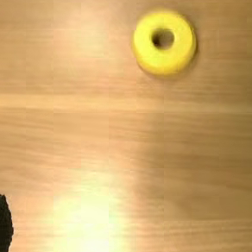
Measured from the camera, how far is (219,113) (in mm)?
253

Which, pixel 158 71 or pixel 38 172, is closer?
pixel 158 71

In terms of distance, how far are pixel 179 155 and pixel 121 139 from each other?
0.152 ft

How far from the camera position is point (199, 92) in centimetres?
25.6

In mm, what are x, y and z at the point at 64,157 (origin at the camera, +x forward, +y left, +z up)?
(267, 46, -24)

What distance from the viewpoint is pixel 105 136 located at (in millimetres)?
264

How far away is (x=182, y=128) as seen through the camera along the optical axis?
25.6 centimetres

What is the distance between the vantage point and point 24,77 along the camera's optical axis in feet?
0.902

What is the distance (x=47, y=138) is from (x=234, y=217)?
0.503 feet

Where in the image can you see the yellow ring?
(164,42)

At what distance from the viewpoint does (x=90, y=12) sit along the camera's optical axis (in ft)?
0.888

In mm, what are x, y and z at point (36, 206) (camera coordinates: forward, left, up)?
(268, 66, -60)

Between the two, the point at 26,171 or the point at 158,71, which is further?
the point at 26,171

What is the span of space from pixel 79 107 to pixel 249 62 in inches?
5.39

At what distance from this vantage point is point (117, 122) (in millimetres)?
263

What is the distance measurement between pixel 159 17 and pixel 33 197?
0.164 m

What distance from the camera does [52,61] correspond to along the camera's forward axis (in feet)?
0.894
